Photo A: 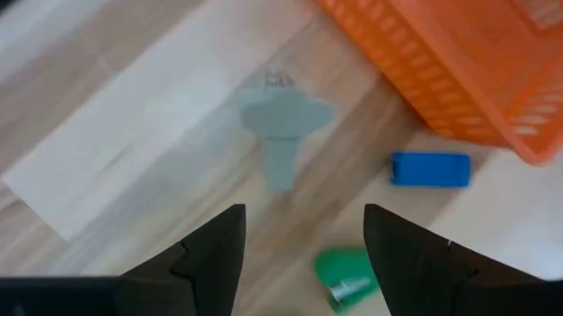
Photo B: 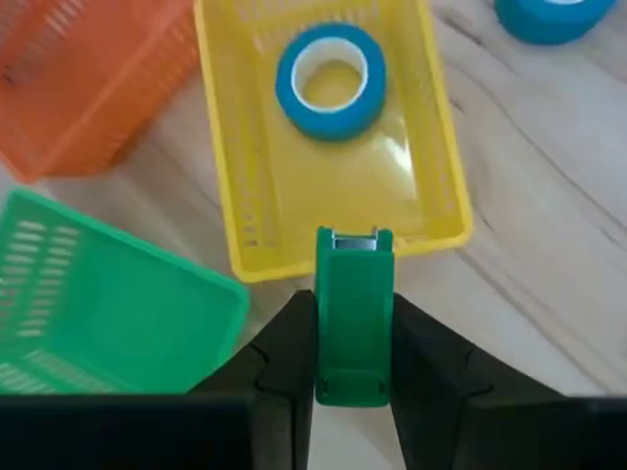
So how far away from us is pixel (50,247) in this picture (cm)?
26.1 cm
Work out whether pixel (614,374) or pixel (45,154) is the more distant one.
pixel (45,154)
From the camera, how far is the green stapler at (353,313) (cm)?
8.7 cm
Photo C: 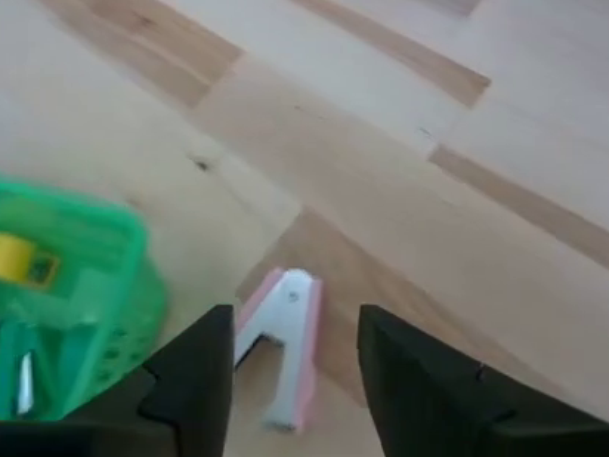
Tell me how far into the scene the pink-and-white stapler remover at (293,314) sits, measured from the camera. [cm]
17.0 cm
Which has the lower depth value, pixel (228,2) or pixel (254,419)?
pixel (254,419)
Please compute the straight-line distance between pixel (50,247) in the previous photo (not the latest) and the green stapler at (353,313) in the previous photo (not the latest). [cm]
24.5 cm
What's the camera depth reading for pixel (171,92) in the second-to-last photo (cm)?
27.5 cm
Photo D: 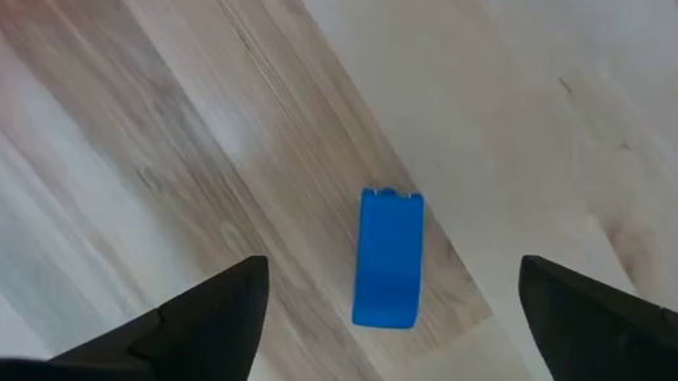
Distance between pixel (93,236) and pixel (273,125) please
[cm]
6.8 cm
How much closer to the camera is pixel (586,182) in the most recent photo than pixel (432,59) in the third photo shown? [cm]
8.4 cm
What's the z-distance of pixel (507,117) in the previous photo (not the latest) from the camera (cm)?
19.8 cm
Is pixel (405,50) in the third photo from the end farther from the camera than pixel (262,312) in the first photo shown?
yes
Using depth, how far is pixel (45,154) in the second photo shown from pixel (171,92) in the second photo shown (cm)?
8.7 cm
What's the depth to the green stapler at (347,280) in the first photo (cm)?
15.0 cm
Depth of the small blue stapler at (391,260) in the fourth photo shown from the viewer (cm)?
11.4 cm
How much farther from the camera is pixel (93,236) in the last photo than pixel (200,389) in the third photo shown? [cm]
7.0 cm
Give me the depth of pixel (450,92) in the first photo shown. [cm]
12.7 cm
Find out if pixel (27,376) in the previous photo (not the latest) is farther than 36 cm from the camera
no
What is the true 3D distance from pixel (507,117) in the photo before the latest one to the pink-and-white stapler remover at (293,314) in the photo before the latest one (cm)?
11.5 cm
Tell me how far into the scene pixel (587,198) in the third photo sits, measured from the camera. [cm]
18.3 cm
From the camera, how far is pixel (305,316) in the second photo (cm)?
8.8 cm
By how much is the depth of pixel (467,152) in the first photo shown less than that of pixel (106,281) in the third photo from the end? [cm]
9.8 cm
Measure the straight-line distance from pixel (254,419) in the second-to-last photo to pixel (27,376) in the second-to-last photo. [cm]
8.9 cm
